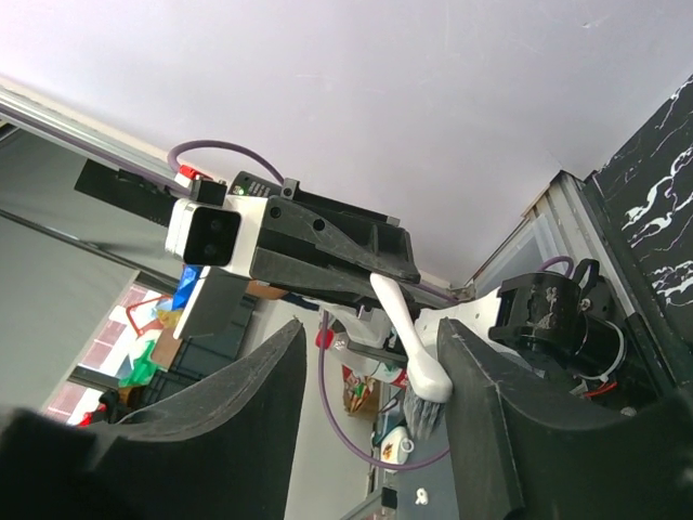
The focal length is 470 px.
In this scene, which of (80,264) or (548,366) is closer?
(548,366)

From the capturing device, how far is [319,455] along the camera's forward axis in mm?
2685

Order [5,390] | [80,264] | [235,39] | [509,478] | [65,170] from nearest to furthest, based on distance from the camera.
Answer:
1. [509,478]
2. [235,39]
3. [5,390]
4. [80,264]
5. [65,170]

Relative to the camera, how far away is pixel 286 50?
641 mm

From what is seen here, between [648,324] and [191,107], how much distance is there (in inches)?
26.13

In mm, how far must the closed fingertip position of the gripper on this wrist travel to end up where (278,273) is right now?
177

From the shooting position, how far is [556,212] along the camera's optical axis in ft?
2.247

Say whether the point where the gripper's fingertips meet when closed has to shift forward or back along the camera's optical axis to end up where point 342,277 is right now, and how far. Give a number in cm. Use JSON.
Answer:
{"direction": "forward", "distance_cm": 14.7}

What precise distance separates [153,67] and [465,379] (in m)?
0.720

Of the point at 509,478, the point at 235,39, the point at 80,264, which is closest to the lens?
the point at 509,478

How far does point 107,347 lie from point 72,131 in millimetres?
2262

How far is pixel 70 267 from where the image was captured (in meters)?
2.801

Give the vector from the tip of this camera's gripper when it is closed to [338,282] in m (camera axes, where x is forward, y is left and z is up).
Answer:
(0.149, 0.013, 0.007)

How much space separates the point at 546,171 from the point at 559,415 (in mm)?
713

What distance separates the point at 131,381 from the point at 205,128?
2230mm

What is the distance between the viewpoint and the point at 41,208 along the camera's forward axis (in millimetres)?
2888

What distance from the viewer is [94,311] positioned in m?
2.735

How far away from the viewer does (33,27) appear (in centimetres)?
67.1

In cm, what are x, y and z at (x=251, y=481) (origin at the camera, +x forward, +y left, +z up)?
(8.1, 1.6, -3.8)

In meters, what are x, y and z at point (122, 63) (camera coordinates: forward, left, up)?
(0.685, 0.314, 0.278)

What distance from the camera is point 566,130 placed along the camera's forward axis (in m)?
0.655

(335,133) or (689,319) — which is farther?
(335,133)

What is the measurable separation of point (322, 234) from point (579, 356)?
30.4 centimetres

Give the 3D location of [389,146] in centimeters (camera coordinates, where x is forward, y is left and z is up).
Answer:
(71.0, -6.6, 17.1)

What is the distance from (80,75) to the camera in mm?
706

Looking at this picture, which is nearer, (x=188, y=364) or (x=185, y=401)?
(x=185, y=401)

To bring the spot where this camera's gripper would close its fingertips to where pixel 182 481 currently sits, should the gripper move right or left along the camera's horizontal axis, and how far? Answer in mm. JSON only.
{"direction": "left", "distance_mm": 28}
